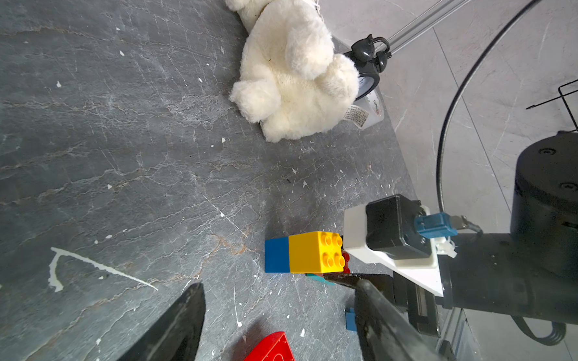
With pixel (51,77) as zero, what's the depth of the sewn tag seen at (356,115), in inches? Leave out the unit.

5.6

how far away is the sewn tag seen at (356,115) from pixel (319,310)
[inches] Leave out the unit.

9.3

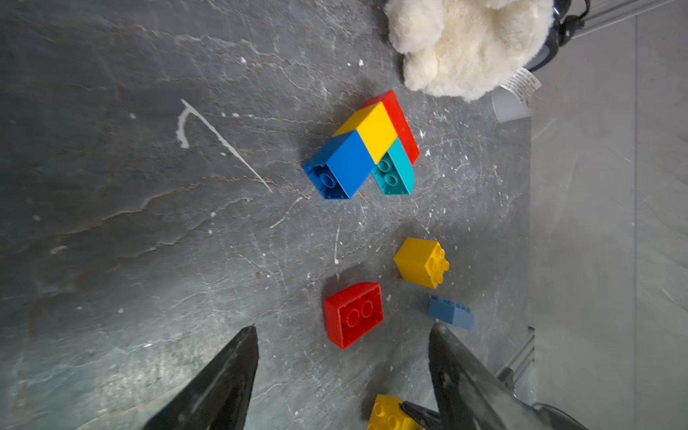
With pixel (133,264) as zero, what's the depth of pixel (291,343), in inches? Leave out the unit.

2.3

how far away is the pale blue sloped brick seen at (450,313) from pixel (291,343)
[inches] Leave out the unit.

7.7

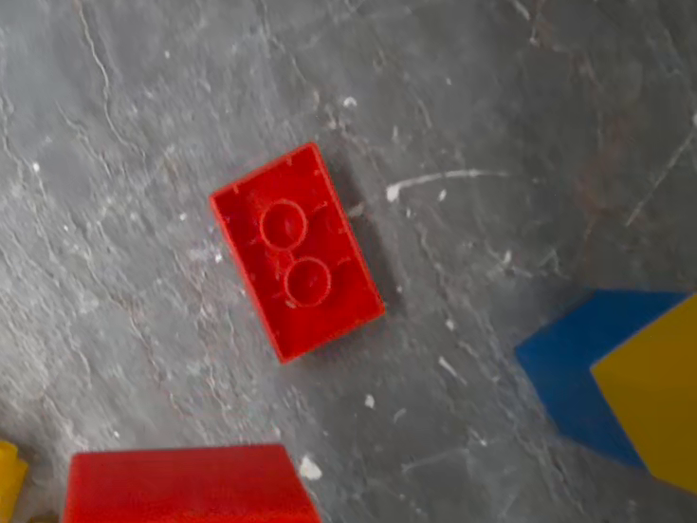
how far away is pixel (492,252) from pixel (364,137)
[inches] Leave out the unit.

2.0

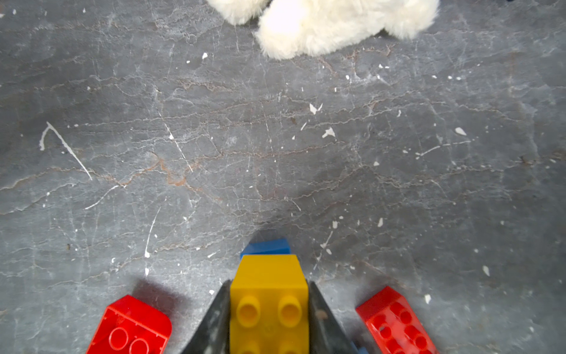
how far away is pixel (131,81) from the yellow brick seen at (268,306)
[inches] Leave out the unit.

8.3

